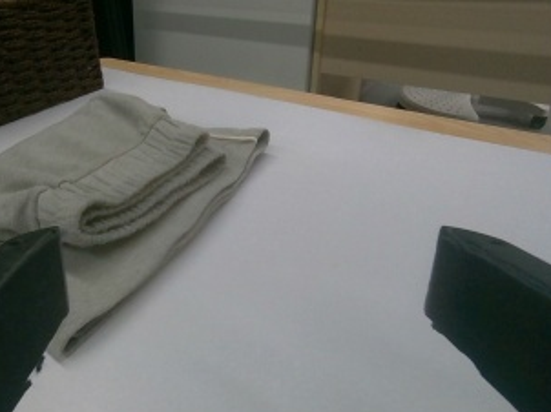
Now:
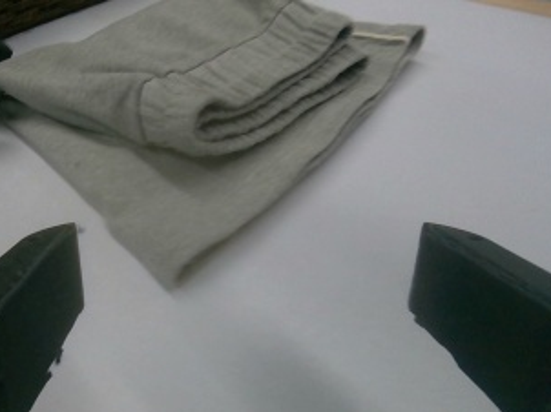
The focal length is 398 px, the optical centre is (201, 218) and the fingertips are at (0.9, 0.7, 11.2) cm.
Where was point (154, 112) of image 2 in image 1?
[48, 215]
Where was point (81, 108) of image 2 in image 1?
out of view
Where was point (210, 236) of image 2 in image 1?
[93, 311]
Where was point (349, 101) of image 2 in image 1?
[210, 190]
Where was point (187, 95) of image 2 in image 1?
[72, 200]
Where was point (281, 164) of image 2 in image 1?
[155, 246]
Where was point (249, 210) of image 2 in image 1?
[126, 286]
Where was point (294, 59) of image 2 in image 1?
[164, 162]
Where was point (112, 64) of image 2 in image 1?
[17, 179]
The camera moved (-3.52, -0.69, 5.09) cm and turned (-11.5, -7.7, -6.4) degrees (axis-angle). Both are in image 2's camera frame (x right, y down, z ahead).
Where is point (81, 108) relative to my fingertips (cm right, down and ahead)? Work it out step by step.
Match in image 1: out of view, so can't triangulate
Estimated depth ≈ 21.6 cm
Right of the camera = (x − centre x) × depth ÷ focal length = (81 − 201) × 21.6 ÷ 398 = -6.5 cm
Down from the camera = (y − centre y) × depth ÷ focal length = (108 − 218) × 21.6 ÷ 398 = -6.0 cm
Offset = (right, down, depth) − fingertips = (-6.5, -6.0, 21.6) − (0.9, 0.7, 11.2) = (-7.4, -6.7, 10.4) cm
Would the fingertips close on that exact spot? no
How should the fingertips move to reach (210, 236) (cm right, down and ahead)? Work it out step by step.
Match in image 1: (93, 311)
Lens distortion: small
Corrected for the turn = (93, 311) rotated by (11.5, 7.7, 6.4) degrees = (146, 219)
Disparity in x = 146 − 210 = -64 px
Pixels from centre = 146 − 201 = -55 px
Depth = (focal length × move right − pixels from centre × move ahead) ÷ disparity = (398 × (-3.52) − (-55) × 5.09) ÷ (-64) = (-1400.96 − (-279.95)) ÷ (-64) = -1121.01 ÷ (-64) = 17.5 cm
Right of the camera = (x − centre x) × depth ÷ focal length = (210 − 201) × 17.5 ÷ 398 = 0.4 cm
Down from the camera = (y − centre y) × depth ÷ focal length = (236 − 218) × 17.5 ÷ 398 = 0.8 cm
Offset = (right, down, depth) − fingertips = (0.4, 0.8, 17.5) − (0.9, 0.7, 11.2) = (-0.5, 0.1, 6.3) cm
Would the fingertips close on that exact spot? no
